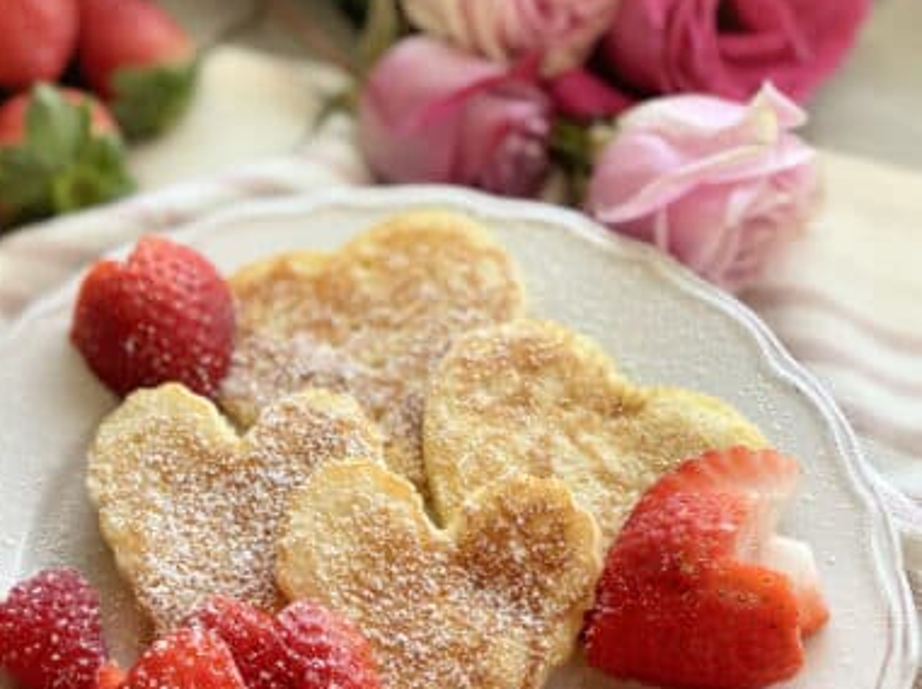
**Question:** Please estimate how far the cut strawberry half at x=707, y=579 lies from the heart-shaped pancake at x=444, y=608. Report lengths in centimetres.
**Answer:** Straight line: 5.5 cm.

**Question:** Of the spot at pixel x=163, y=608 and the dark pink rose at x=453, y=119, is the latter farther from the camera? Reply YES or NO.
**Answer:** YES

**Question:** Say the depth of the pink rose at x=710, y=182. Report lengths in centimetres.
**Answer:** The pink rose at x=710, y=182 sits about 56.6 cm away.

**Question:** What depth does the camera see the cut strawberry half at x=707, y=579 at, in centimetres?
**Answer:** Approximately 48.6 cm.

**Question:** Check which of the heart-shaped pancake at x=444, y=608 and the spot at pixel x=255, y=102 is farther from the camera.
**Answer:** The spot at pixel x=255, y=102.

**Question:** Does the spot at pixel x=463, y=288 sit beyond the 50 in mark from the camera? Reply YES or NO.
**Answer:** NO

